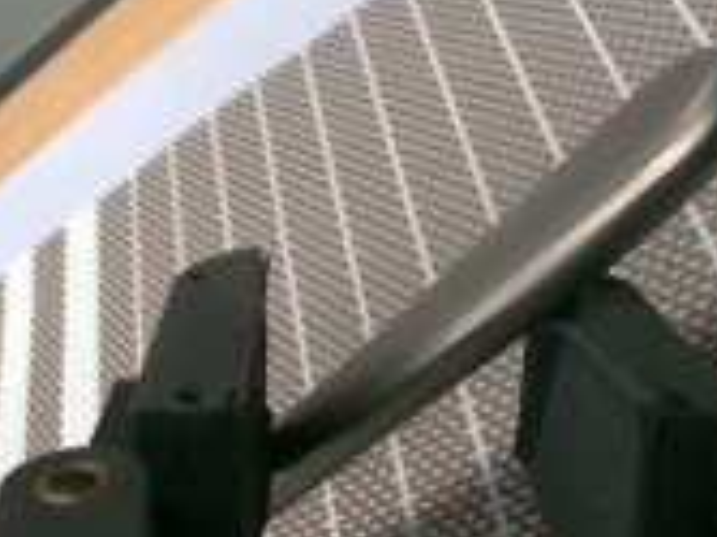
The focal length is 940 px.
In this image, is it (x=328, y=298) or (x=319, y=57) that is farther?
(x=319, y=57)

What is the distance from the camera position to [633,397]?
7.2 centimetres

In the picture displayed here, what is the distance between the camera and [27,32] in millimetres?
1764

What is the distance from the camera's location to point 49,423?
0.193 m

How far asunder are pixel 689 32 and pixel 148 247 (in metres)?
0.116

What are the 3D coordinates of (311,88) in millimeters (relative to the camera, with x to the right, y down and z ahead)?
(-10, -37, 190)

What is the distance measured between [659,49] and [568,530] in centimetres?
8.4

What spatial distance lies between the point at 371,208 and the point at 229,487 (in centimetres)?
9.3

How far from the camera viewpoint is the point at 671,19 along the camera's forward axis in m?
0.144

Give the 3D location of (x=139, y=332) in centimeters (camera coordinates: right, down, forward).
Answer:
(-4.5, 1.3, 18.8)

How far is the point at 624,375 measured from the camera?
0.245 ft

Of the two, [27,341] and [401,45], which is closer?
[401,45]

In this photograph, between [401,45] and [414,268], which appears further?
[401,45]

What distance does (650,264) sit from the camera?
0.127m

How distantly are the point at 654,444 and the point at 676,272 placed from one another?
0.193ft

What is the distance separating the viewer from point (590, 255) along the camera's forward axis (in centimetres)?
8.5

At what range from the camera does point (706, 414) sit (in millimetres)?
70

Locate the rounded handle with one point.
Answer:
(577, 204)
